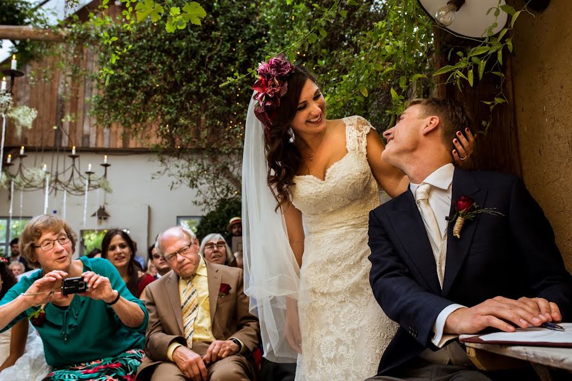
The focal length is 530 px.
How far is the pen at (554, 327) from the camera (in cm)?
133.8
